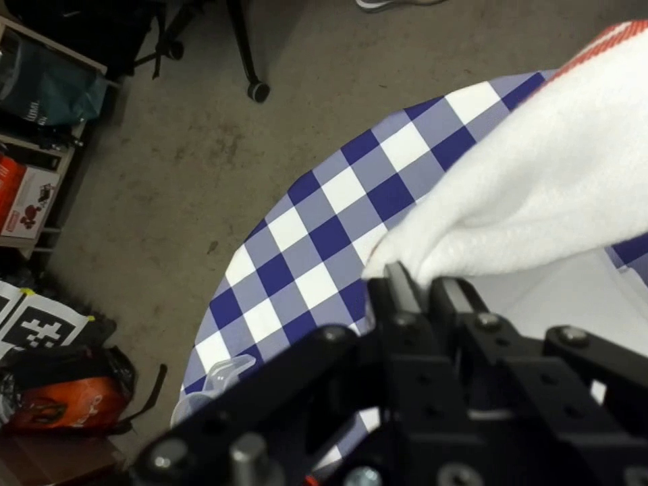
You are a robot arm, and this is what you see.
Q: The cloth at (x=607, y=142) closer than pixel (x=71, y=104)? (Use "None" if it's out of view.)
A: Yes
Q: Going by depth from the camera, is pixel (x=615, y=71) the nearer one relative to pixel (x=131, y=201)?
A: Yes
Q: Which of these is closer to the viewer: pixel (x=161, y=237) or pixel (x=568, y=45)? Reply in plain English.
A: Of the two, pixel (x=161, y=237) and pixel (x=568, y=45), the one nearest the camera is pixel (x=568, y=45).
